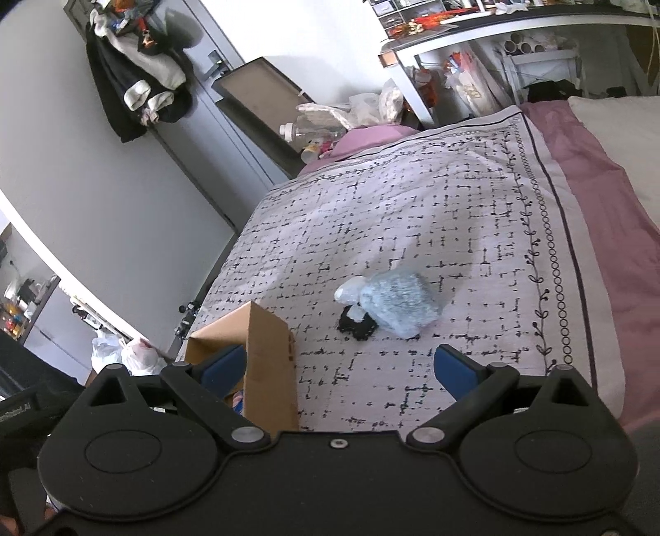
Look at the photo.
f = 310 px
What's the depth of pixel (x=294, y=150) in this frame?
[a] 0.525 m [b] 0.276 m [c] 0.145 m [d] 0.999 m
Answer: [d] 0.999 m
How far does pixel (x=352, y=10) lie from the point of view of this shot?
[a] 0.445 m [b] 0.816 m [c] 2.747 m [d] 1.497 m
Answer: [b] 0.816 m
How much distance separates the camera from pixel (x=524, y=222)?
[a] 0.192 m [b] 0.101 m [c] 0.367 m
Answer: [c] 0.367 m
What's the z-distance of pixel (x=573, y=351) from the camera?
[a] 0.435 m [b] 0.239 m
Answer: [b] 0.239 m
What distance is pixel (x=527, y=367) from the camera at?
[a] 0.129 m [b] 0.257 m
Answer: [b] 0.257 m
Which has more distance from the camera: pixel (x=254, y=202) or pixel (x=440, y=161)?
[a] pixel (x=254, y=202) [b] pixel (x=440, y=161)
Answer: [a] pixel (x=254, y=202)
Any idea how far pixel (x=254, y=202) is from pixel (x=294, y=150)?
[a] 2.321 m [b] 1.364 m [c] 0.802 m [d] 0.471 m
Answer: [c] 0.802 m
